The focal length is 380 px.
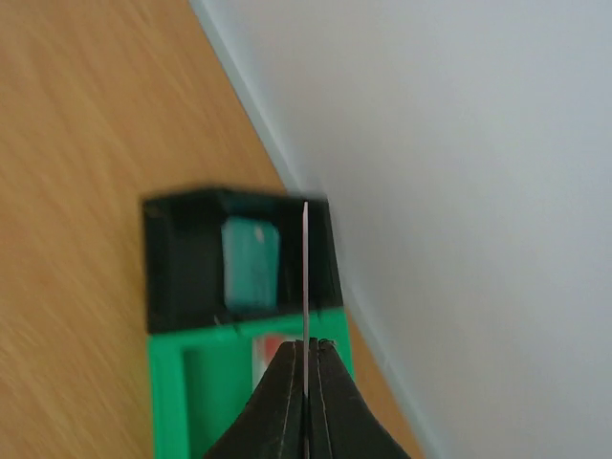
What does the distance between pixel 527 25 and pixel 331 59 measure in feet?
0.589

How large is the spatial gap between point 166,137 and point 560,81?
13.91 inches

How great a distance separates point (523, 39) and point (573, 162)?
102 millimetres

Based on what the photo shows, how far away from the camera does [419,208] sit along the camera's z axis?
1.302 feet

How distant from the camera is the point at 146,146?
37.5cm

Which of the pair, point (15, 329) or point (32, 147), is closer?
point (15, 329)

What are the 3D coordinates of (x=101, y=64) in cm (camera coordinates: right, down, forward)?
(-19.8, -15.9, 36.6)

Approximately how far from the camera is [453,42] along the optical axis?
310 millimetres

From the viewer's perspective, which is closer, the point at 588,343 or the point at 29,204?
the point at 29,204

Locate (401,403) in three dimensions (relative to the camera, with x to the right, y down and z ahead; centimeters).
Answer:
(13.7, 24.6, 52.2)

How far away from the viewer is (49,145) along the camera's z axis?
0.319 metres

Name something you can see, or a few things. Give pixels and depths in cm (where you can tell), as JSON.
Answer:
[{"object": "teal card", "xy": [251, 263], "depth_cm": 39.8}, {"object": "red card", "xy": [271, 352]}, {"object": "white back wall", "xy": [460, 190], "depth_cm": 36.0}, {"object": "thin credit card", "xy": [306, 276]}, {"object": "black tray", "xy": [172, 268], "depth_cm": 32.3}]

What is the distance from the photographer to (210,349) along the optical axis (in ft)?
1.182

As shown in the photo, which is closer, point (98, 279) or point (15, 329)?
point (15, 329)

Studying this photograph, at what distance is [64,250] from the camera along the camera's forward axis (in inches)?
12.11

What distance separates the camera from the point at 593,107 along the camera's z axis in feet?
0.886

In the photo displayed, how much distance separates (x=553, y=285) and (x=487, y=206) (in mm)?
93

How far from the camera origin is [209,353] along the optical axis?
35.9 centimetres
